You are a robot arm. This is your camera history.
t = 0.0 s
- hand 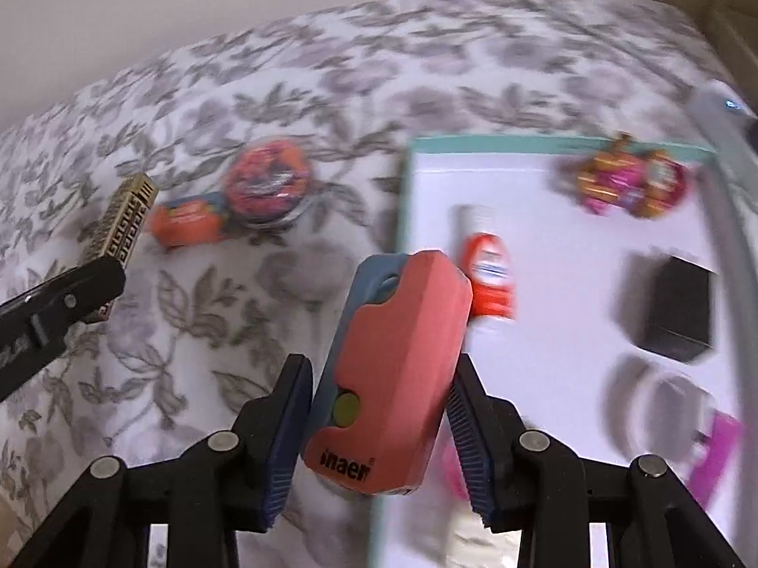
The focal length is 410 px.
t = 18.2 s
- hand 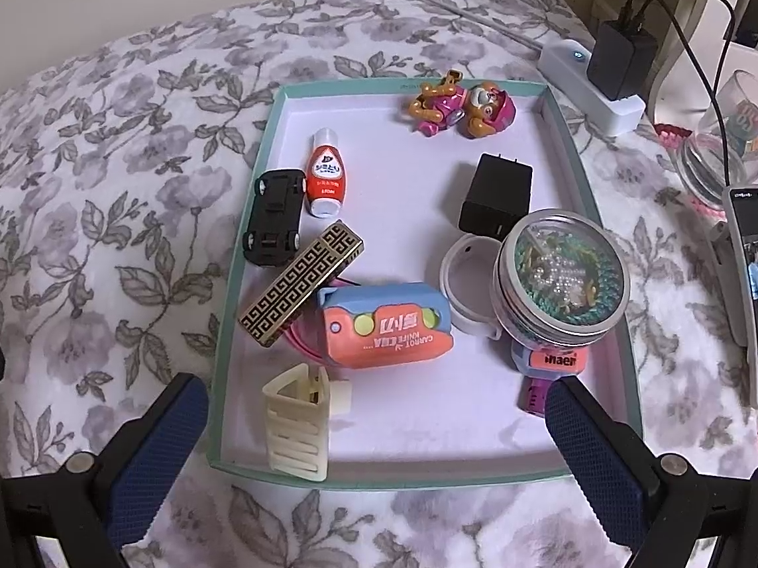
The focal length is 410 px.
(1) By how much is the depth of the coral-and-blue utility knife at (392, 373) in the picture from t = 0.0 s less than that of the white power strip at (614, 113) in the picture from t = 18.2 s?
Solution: 19.6 cm
